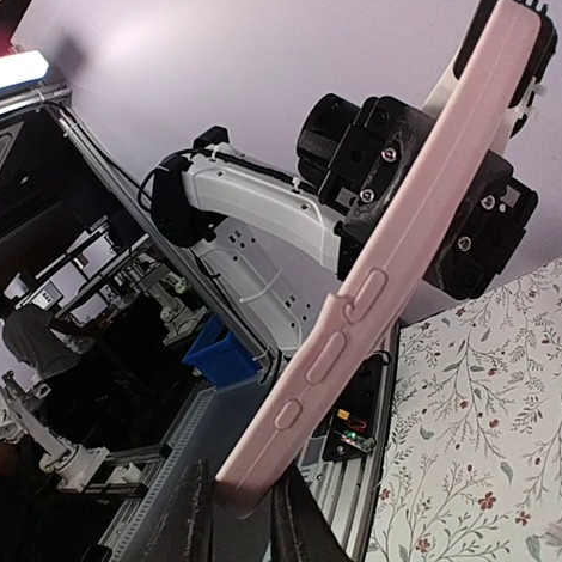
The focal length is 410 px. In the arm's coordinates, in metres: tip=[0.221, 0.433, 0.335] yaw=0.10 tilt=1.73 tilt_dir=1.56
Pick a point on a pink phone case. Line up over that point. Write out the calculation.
Pink phone case: pixel (356, 316)
Where the gripper would land: below the image
Gap right in the image ≈ 0.045 m
Gap up in the image ≈ -0.004 m
Image right, in the arm's axes = (cos(yaw), sin(yaw)) = (cos(0.10), sin(0.10)) = (0.995, 0.100)
Image up, in the arm's axes = (-sin(yaw), cos(yaw)) = (-0.100, 0.995)
Move = gap right × image right + gap up × image up = 0.045 × (0.995, 0.100) + (-0.004) × (-0.100, 0.995) = (0.045, 0.001) m
Target = tip + move = (0.221, 0.433) + (0.045, 0.001) = (0.266, 0.434) m
Length of the move = √(0.045² + 0.001²) = 0.045 m
Already lined up (within 0.02 m)? 0.045 ≥ 0.02, so no
